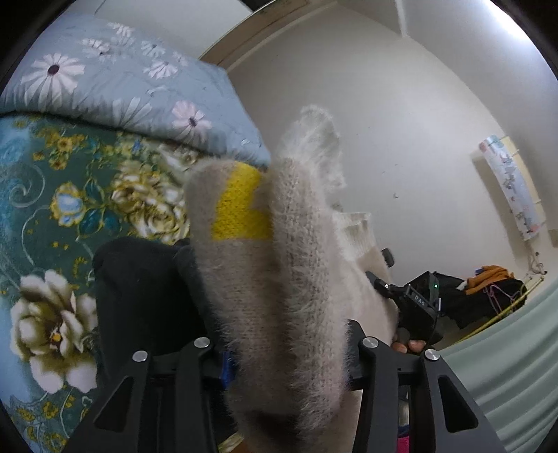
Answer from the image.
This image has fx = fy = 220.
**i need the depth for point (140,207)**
13.6 in

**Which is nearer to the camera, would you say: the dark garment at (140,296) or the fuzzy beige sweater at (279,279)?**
The fuzzy beige sweater

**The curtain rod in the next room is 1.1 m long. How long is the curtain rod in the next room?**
1.1 m

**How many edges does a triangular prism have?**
Nine edges

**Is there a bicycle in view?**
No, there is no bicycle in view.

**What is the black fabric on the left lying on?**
The black fabric is lying on the flower-patterned bedding.

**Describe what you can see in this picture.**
A wide-angle view shows your gripper in front of a fuzzy beige piece of clothing with a yellow patch, with floral bedding and black fabric on the left, and pale walls and more fabric on the right.

